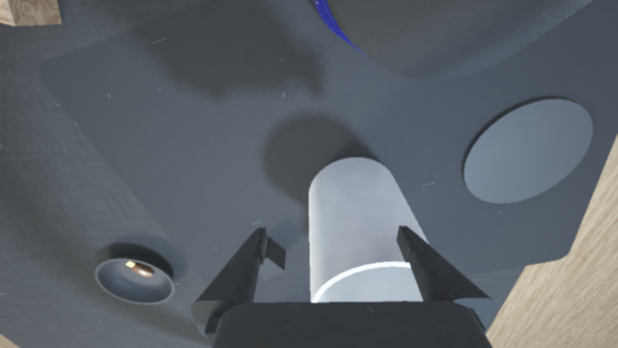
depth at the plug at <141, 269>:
27.6 centimetres
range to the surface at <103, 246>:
27.5 centimetres
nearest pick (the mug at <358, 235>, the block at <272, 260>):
the mug
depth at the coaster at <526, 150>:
21.4 centimetres
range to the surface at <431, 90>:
19.0 centimetres
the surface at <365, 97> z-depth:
19.2 centimetres
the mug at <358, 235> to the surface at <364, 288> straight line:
8.0 centimetres
